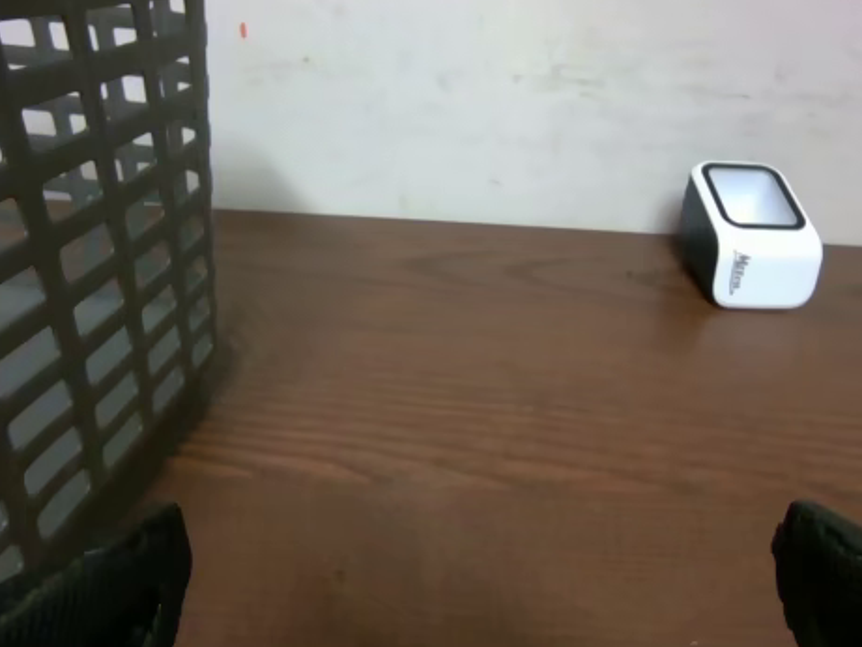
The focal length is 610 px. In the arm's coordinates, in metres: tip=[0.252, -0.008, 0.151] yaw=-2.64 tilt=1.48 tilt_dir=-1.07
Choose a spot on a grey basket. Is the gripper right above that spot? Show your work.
Grey basket: at (47, 272)
Going straight down, the gripper lands: below the image
Offset right in the image ≈ -0.139 m
Offset up in the image ≈ 0.112 m
Image right, in the arm's axes = (cos(yaw), sin(yaw)) = (cos(-2.64), sin(-2.64)) = (-0.877, -0.481)
Image up, in the arm's axes = (-sin(yaw), cos(yaw)) = (0.481, -0.877)
Move = offset right × image right + offset up × image up = -0.139 × (-0.877, -0.481) + 0.112 × (0.481, -0.877) = (0.176, -0.031) m
Goal = tip + move = (0.252, -0.008) + (0.176, -0.031) = (0.428, -0.039) m
Distance to move = √(0.176² + (-0.031)²) = 0.179 m
Lined up (within 0.02 m)? 0.179 ≥ 0.02, so no
